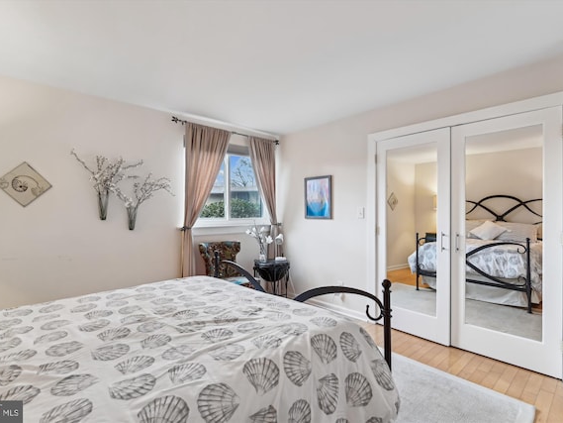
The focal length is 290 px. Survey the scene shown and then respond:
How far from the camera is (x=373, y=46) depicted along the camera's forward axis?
2180 mm

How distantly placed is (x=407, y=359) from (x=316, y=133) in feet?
9.70

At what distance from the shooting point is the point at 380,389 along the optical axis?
4.52 ft

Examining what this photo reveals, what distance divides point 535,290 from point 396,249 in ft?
3.94

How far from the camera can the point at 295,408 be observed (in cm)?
109

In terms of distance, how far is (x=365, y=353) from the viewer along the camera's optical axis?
1.44 metres

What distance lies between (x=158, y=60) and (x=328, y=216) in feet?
8.78

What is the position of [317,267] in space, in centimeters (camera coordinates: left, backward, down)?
(-50, -414, 80)

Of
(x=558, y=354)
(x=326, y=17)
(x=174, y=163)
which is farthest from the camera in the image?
(x=174, y=163)

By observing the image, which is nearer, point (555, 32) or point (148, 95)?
point (555, 32)

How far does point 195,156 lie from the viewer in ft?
11.9

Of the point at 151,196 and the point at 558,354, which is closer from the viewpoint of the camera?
the point at 558,354

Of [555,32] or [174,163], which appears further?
[174,163]

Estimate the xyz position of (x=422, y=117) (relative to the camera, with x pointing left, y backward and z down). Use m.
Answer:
(-1.49, -3.13, -1.00)

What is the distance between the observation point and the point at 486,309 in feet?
9.04

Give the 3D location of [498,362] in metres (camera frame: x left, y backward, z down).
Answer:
(-1.90, -2.61, 1.32)

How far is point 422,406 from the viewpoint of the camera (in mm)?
1987

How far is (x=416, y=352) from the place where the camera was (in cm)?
280

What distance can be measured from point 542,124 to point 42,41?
3910 mm

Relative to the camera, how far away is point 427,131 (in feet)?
10.1

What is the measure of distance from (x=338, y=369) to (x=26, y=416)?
3.64 feet

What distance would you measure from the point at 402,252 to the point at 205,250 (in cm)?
235

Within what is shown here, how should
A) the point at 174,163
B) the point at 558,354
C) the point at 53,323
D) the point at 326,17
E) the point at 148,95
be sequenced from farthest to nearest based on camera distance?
the point at 174,163 > the point at 148,95 > the point at 558,354 > the point at 326,17 > the point at 53,323
